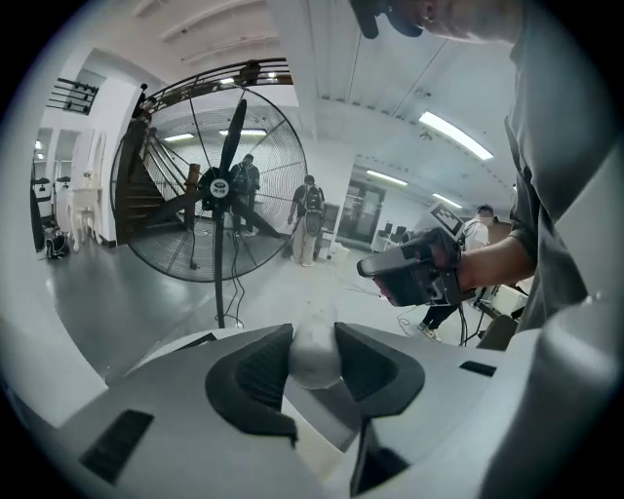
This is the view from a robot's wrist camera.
Please determine how far apart the surface at (290, 159) and the surface at (303, 129) are. Report lengths in m. Format: JSON

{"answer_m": 3.10}

Estimate how far from the lens the surface at (395, 208) is. Report lengths in m. Format: JSON

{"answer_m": 4.31}

What distance separates the surface at (392, 140) from the camera? Report lengths in m. Format: JSON

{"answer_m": 2.26}

Please tell me whether the surface at (303, 129) or the surface at (299, 301) is farther from the camera. Format: JSON

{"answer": "surface at (303, 129)"}

